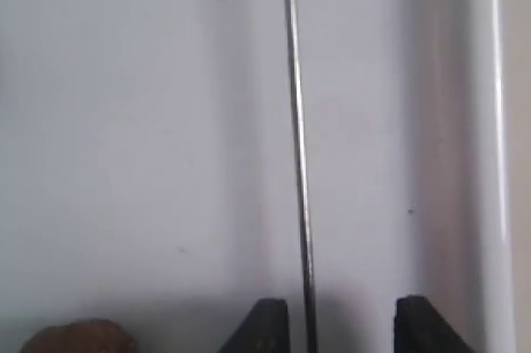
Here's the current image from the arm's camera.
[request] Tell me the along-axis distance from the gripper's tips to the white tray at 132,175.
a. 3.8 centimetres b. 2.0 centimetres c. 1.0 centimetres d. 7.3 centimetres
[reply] b. 2.0 centimetres
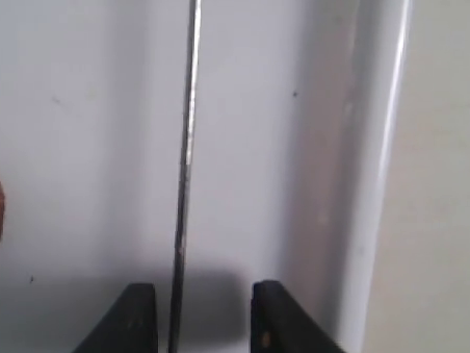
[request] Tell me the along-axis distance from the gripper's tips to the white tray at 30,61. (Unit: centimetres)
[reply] 1.2 centimetres.
